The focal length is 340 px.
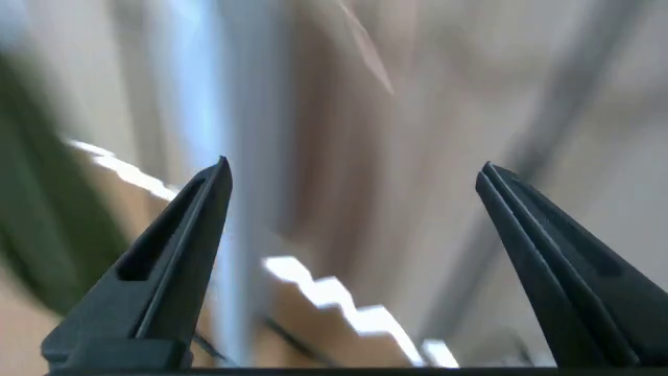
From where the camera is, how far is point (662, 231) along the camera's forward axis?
1.840 ft

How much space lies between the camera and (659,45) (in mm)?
460

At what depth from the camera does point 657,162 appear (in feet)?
1.707
